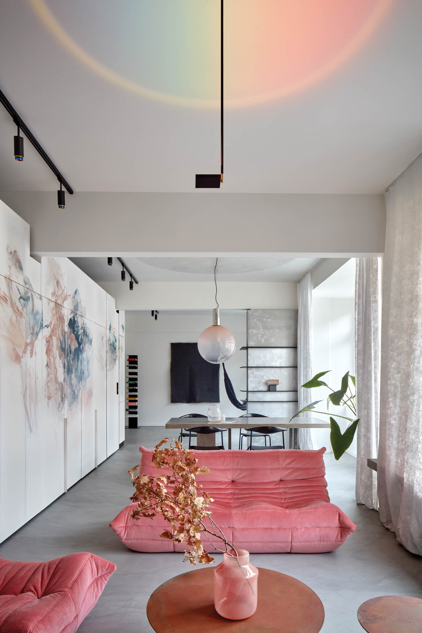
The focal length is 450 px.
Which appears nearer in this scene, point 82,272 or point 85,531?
point 85,531

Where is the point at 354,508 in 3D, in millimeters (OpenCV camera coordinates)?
(1364, 1821, 4246)

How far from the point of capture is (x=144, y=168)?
11.7ft

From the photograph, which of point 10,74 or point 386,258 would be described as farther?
point 386,258

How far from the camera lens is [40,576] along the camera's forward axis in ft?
7.25

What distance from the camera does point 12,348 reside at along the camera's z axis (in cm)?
349

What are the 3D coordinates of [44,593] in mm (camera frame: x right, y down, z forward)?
(-781, 1297, 2094)

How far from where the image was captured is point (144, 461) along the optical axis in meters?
3.66

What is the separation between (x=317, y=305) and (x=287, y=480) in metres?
4.24

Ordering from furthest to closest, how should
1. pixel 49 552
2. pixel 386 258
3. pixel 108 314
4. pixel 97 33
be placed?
pixel 108 314, pixel 386 258, pixel 49 552, pixel 97 33

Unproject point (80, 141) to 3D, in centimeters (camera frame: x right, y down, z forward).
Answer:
(-92, -123, 314)

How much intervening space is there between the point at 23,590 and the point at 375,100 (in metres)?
3.22

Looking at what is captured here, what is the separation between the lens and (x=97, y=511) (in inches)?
165

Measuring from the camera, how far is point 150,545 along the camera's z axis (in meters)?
3.16

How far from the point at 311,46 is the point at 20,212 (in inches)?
115

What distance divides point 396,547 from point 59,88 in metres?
3.82

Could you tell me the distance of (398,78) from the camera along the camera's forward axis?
2.44 metres

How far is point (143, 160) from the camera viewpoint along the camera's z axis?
344 centimetres

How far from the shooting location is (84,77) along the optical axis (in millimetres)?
2402

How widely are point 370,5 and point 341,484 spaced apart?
466cm

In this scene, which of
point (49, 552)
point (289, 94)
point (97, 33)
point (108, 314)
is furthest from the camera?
point (108, 314)

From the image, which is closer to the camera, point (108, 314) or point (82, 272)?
point (82, 272)

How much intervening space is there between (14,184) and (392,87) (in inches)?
121
